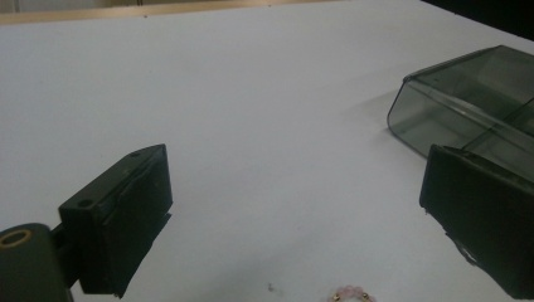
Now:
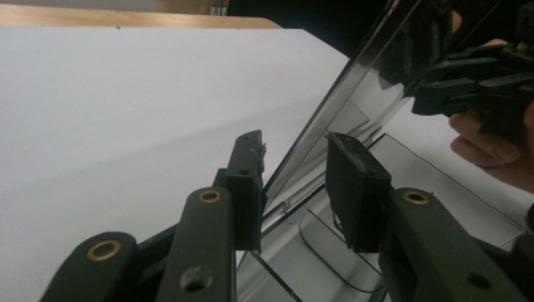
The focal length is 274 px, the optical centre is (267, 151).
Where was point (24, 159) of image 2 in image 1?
[256, 68]
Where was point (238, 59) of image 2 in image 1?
[356, 21]
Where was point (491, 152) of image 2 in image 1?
out of view
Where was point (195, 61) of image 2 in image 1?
[325, 23]
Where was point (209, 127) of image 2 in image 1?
[348, 59]
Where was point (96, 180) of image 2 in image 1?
[293, 79]
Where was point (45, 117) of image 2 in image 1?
[256, 52]
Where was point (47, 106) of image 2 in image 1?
[253, 47]
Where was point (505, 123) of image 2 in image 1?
out of view
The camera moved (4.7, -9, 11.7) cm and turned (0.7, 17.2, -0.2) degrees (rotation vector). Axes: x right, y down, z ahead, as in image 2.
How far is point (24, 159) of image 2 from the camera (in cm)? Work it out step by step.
Same point in image 1: (256, 68)
Lens distortion: small
Corrected for the turn = (256, 68) rotated by (-0.7, -17.2, 0.2) degrees = (170, 67)
Parallax in x = 170 - 24 = 146 px
Pixels from centre = 170 - 267 = -97 px
Depth = (focal length * move right - pixels from centre * move ahead) / parallax = (274 * 4.7 - (-97) * 11.7) / 146 = (1287.8 - (-1134.9)) / 146 = 2422.7 / 146 = 16.6 cm
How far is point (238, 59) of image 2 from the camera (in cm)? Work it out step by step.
Same point in image 1: (356, 21)
Lens distortion: small
Corrected for the turn = (356, 21) rotated by (-0.7, -17.2, 0.2) degrees = (271, 31)
Parallax in x = 271 - 238 = 33 px
Pixels from centre = 271 - 267 = 4 px
Depth = (focal length * move right - pixels from centre * move ahead) / parallax = (274 * 4.7 - 4 * 11.7) / 33 = (1287.8 - 46.8) / 33 = 1241 / 33 = 37.6 cm
